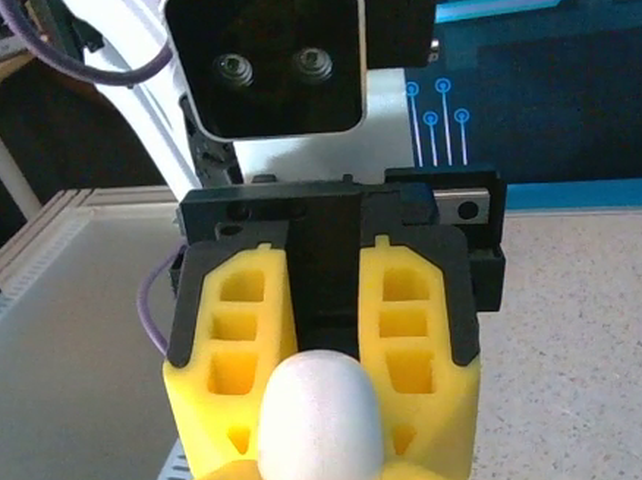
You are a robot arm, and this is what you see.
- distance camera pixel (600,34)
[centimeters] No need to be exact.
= 60
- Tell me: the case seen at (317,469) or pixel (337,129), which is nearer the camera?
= case seen at (317,469)
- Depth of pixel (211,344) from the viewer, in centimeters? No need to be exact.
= 13
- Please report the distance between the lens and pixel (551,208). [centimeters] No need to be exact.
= 67
